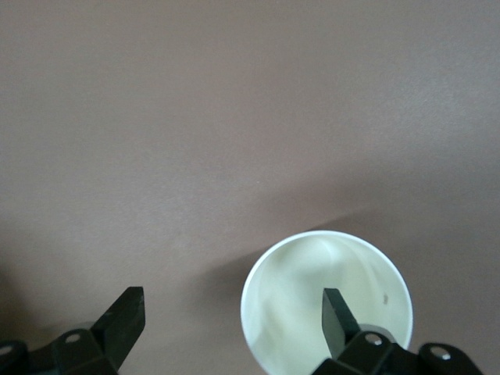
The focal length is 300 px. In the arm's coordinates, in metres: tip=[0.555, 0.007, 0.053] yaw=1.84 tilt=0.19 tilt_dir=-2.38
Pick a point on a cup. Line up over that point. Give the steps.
Cup: pixel (282, 296)
Spot straight below the gripper: (246, 281)
Gap right in the image ~ 0.026 m
Gap up in the image ~ -0.009 m
Image right, in the arm's axes = (cos(yaw), sin(yaw)) = (cos(1.84), sin(1.84)) = (-0.266, 0.964)
Image up, in the arm's axes = (-sin(yaw), cos(yaw)) = (-0.964, -0.266)
Move = gap right * image right + gap up * image up = 0.026 * (-0.266, 0.964) + (-0.009) * (-0.964, -0.266) = (0.002, 0.027) m
Goal = tip + move = (0.555, 0.007) + (0.002, 0.027) = (0.557, 0.034) m
Distance to move = sqrt(0.002**2 + 0.027**2) = 0.027 m
Lined up before moving (within 0.02 m)? 0.027 >= 0.02, so no
